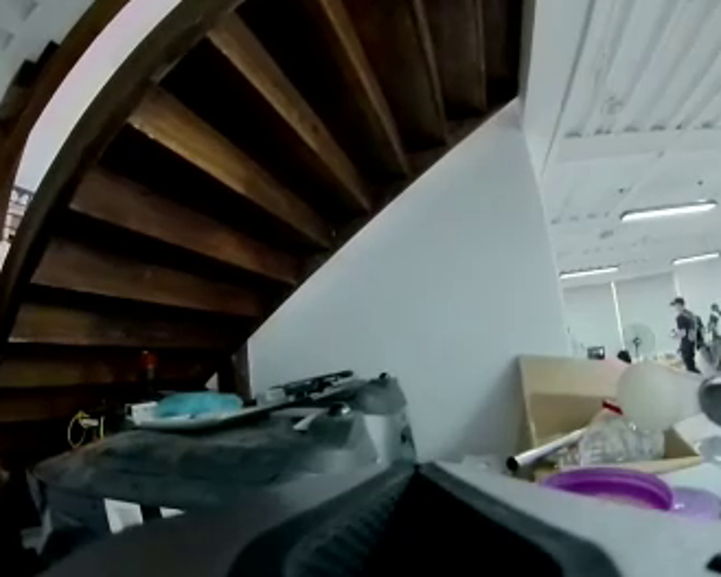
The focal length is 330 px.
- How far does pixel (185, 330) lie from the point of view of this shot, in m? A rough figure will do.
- It's about 1.58 m away.
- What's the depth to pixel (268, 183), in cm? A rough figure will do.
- Its depth is about 124 cm.
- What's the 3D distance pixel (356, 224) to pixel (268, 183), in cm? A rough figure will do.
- That's roughly 61 cm.
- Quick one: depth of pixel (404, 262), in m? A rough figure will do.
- 1.68 m or so.
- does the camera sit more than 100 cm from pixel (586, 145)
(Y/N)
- Y.
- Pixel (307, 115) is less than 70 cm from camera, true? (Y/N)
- N.
